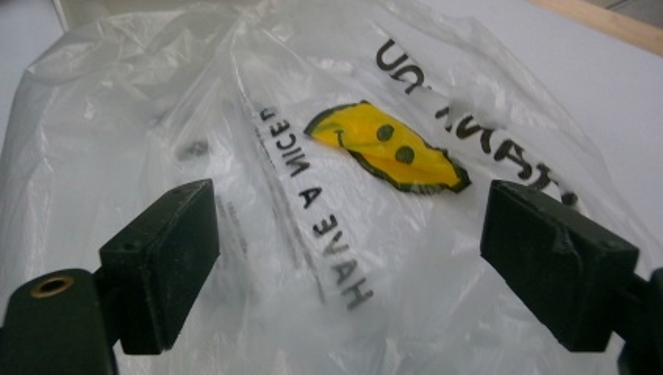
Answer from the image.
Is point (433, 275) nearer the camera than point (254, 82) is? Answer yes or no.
yes
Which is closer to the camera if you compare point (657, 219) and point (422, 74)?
point (657, 219)
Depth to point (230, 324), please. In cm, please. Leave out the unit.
15.3
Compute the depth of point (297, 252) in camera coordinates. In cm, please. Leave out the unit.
17.7
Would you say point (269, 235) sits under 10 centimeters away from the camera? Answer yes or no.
no
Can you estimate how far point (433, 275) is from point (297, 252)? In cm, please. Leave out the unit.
6.9
